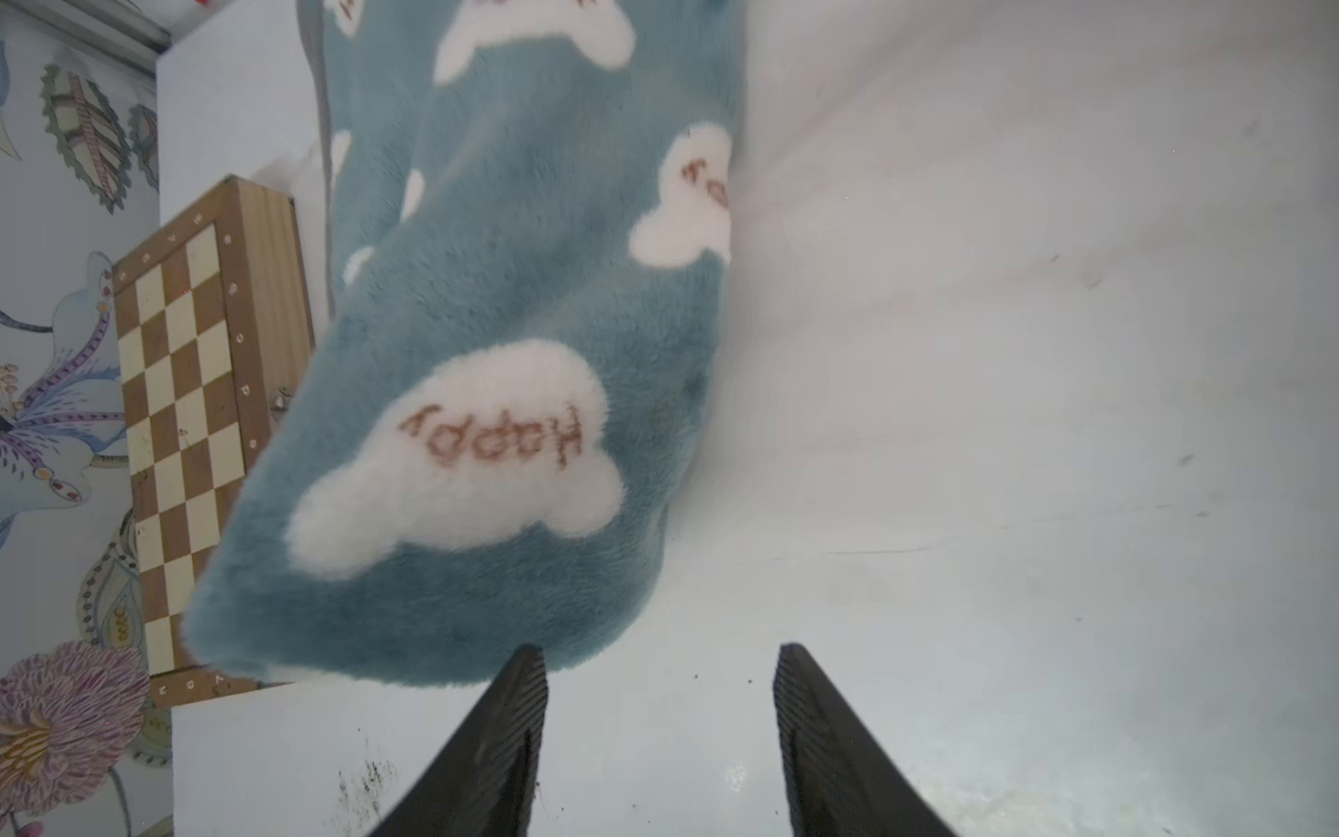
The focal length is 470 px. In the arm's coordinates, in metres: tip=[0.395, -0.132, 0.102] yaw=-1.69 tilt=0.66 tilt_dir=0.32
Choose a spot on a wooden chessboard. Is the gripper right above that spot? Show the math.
Wooden chessboard: pixel (189, 405)
Where the gripper would land: (734, 583)
Offset right in the picture: about -0.284 m
Offset up in the picture: about 0.073 m
Picture right, in the arm's axes = (cos(yaw), sin(yaw)) = (cos(-1.69), sin(-1.69)) = (-0.119, -0.993)
Picture up, in the arm's axes = (-sin(yaw), cos(yaw)) = (0.993, -0.119)
Move = offset right * picture right + offset up * picture up = -0.284 * (-0.119, -0.993) + 0.073 * (0.993, -0.119) = (0.106, 0.273) m
Goal = tip + move = (0.395, -0.132) + (0.106, 0.273) = (0.501, 0.141) m
Length of the move = sqrt(0.106^2 + 0.273^2) = 0.293 m
Lined up (within 0.02 m)? 0.293 >= 0.02, so no
